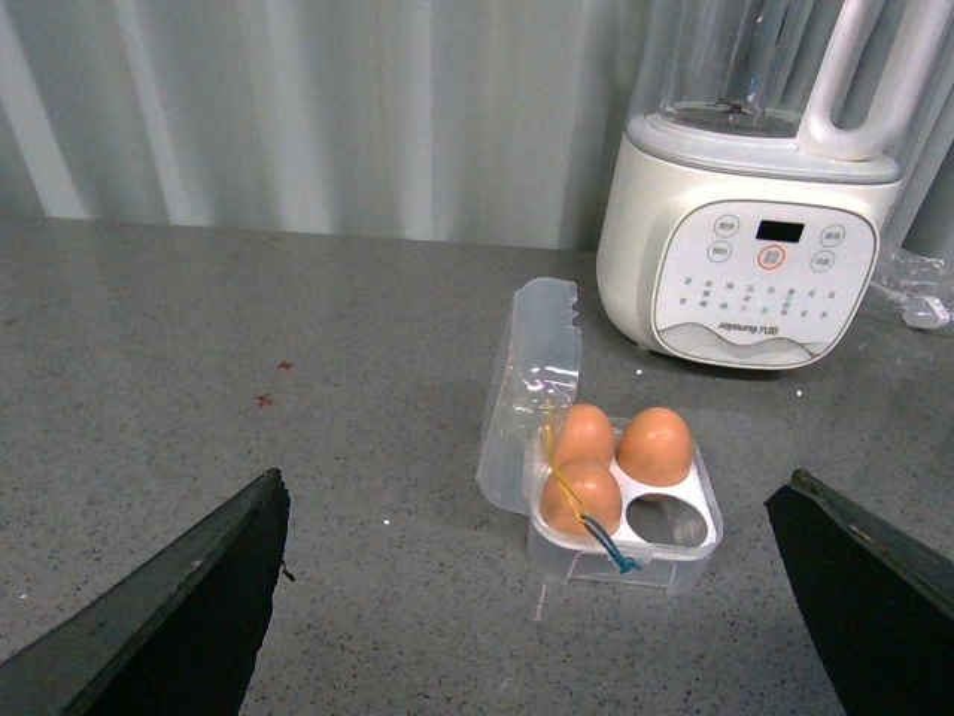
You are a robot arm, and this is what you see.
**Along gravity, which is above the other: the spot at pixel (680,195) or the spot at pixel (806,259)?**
spot at pixel (680,195)

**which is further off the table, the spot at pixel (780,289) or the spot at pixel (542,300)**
spot at pixel (542,300)

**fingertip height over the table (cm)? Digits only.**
18.3

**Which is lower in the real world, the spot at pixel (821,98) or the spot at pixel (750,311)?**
spot at pixel (750,311)

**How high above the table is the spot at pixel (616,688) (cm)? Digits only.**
0.0

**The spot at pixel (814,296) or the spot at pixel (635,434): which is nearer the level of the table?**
spot at pixel (635,434)

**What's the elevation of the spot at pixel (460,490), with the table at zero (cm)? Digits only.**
0.0

